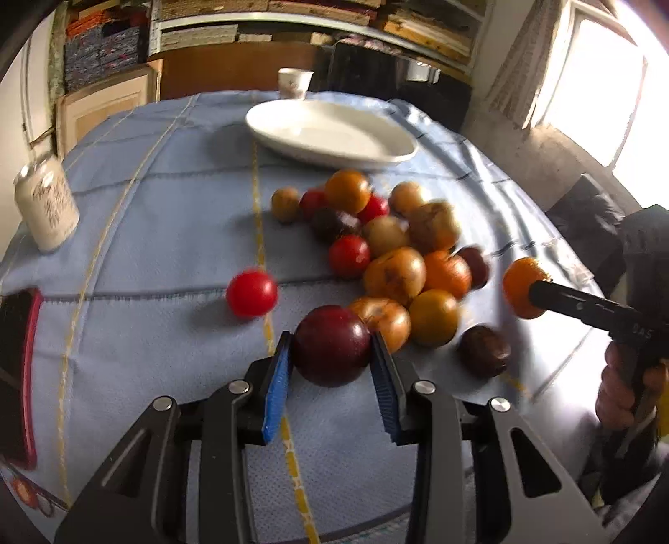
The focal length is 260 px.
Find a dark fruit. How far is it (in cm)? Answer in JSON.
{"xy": [330, 346], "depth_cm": 10.9}
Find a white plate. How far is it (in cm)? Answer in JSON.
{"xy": [310, 131], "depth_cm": 37.1}
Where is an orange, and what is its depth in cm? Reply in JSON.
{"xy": [526, 270], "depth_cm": 14.5}
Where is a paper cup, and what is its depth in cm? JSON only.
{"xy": [293, 80], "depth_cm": 41.8}
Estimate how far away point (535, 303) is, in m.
0.13
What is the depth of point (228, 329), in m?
0.15
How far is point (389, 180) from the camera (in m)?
0.32
